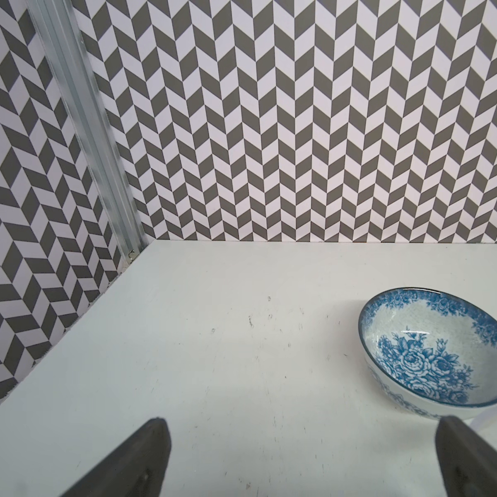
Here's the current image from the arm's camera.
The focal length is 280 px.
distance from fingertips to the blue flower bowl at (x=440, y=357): 0.203m
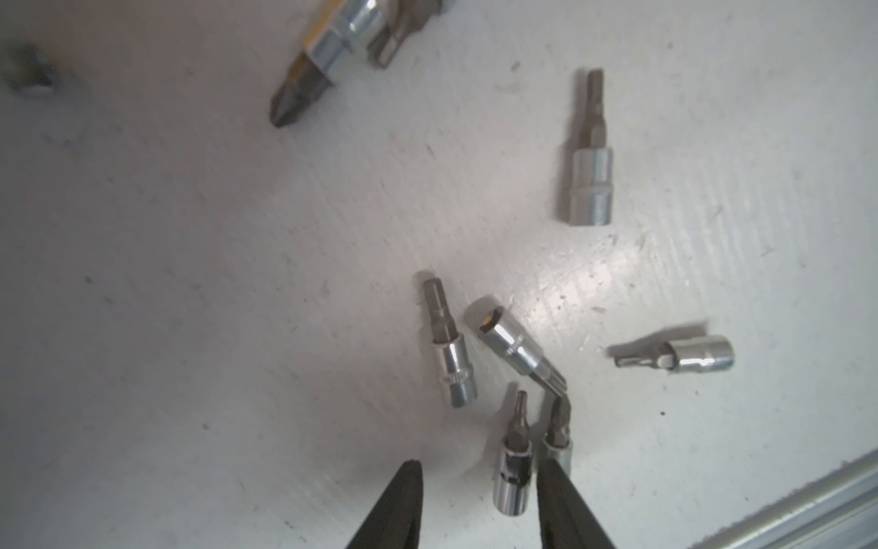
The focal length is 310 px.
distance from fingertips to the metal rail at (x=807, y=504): 0.149m
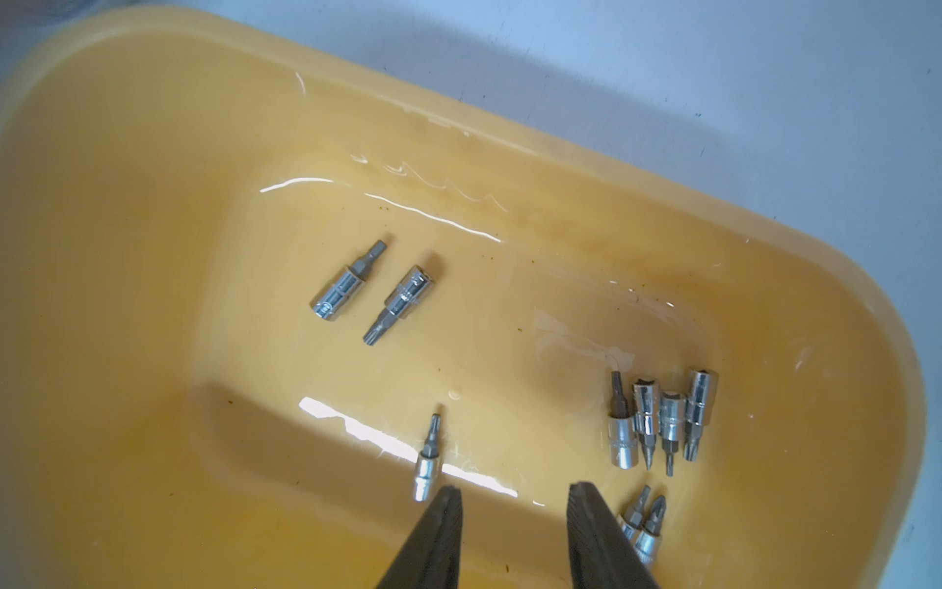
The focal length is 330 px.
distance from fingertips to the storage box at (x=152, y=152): 0.150m
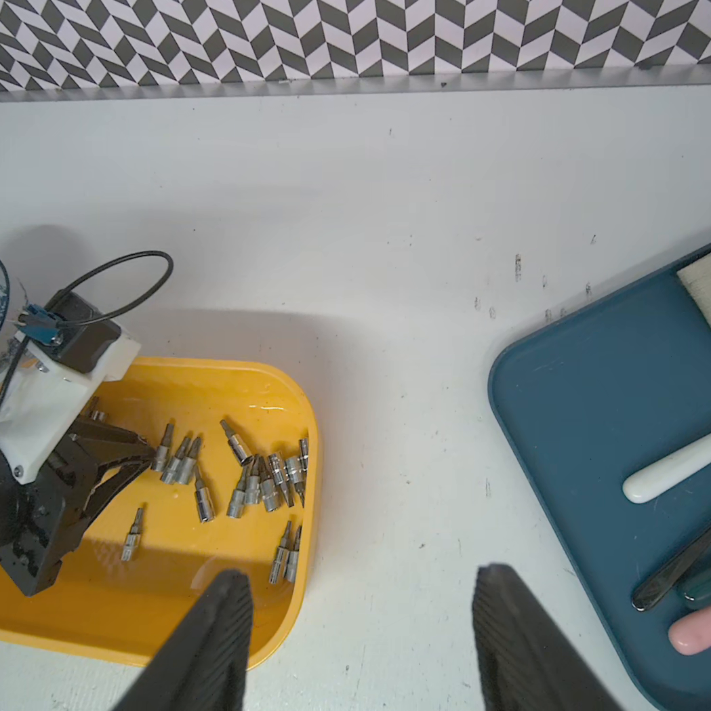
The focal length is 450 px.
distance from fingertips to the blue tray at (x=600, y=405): 0.289m
